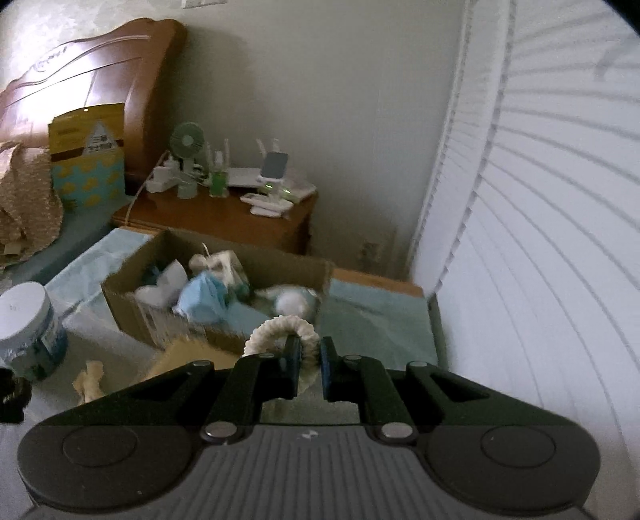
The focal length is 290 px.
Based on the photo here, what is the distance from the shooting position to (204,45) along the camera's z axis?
2.337 feet

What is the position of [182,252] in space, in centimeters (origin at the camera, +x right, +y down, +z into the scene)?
(-17.0, -3.0, 36.8)

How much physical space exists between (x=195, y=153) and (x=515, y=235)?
750 mm

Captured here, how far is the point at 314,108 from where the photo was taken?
78.7cm

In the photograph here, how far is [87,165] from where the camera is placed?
0.64m

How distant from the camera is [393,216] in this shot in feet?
3.00

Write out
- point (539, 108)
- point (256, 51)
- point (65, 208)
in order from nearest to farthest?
point (539, 108), point (65, 208), point (256, 51)

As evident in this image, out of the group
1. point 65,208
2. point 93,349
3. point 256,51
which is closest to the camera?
point 93,349

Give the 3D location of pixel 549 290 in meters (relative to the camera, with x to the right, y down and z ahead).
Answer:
(0.174, 0.011, 0.166)

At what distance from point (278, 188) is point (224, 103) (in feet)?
1.25

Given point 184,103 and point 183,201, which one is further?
point 184,103

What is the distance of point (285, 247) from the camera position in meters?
0.66

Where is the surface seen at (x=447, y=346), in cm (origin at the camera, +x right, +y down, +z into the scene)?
(17.5, 9.2, 34.7)

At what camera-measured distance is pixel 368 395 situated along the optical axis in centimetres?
7.2

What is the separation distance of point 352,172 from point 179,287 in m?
0.70

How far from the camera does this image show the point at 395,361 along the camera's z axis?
30.7cm

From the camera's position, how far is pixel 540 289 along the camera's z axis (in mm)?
178

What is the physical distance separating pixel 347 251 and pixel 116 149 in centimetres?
82.6

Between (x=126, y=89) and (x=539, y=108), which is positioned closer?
(x=539, y=108)

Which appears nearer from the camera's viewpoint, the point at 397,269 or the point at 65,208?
the point at 65,208

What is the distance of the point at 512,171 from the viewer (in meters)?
0.25

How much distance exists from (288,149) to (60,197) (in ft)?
2.38

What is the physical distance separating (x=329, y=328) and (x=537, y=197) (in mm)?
261
